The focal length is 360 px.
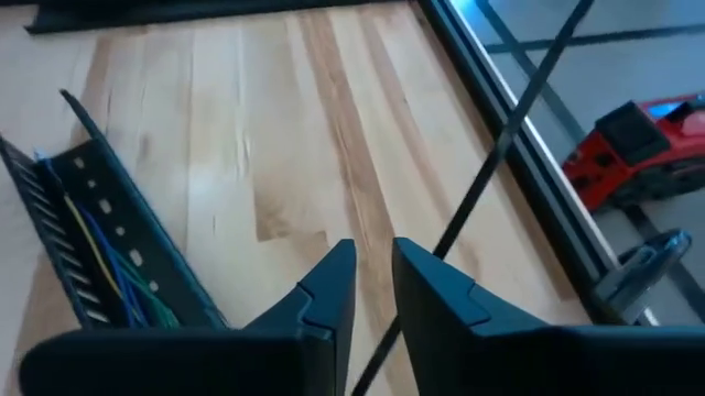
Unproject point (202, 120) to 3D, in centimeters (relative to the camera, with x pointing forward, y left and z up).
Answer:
(29.7, 12.6, 6.5)

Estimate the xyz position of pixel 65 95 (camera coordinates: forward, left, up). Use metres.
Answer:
(0.306, 0.249, 0.089)

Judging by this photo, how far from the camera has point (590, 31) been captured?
1647 mm

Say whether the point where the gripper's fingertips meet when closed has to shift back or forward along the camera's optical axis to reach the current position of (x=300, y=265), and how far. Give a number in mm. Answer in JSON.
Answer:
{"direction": "forward", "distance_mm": 123}

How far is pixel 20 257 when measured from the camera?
231 millimetres

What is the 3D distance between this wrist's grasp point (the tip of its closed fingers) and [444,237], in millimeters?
141

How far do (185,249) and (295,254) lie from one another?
0.241ft

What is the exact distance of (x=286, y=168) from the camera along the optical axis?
0.895 ft

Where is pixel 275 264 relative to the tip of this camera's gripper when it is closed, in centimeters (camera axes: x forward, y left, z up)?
(12.3, 6.1, -2.5)

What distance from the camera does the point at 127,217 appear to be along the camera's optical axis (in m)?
0.246

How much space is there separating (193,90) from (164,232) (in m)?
0.141

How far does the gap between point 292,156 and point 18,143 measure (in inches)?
8.62

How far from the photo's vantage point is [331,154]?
0.920 ft

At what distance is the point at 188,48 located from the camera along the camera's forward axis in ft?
1.134

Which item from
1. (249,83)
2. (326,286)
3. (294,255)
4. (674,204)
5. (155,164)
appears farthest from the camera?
(674,204)

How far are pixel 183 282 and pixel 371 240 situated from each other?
0.404ft

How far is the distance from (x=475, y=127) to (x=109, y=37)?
36.3cm

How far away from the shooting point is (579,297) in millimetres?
221

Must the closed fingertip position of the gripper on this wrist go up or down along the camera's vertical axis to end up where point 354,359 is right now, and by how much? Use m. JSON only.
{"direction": "down", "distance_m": 0.073}

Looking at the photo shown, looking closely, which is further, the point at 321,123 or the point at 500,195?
the point at 321,123

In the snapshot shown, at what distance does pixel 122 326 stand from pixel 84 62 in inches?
10.47

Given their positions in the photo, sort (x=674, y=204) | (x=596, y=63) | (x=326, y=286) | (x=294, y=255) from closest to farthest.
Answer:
(x=326, y=286), (x=294, y=255), (x=674, y=204), (x=596, y=63)

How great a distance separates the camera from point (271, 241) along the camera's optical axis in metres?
0.241

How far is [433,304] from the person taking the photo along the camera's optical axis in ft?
0.234

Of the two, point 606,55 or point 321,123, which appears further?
point 606,55

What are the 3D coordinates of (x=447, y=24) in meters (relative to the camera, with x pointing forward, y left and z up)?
(0.343, -0.091, 0.167)

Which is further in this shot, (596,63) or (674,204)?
(596,63)
